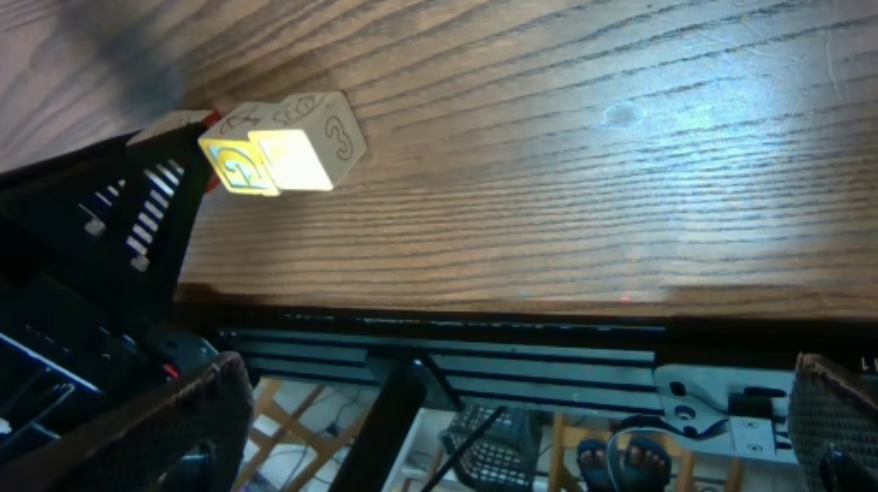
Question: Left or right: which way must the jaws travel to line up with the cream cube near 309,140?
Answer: Left

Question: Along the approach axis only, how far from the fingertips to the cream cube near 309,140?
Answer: About 12.8 cm

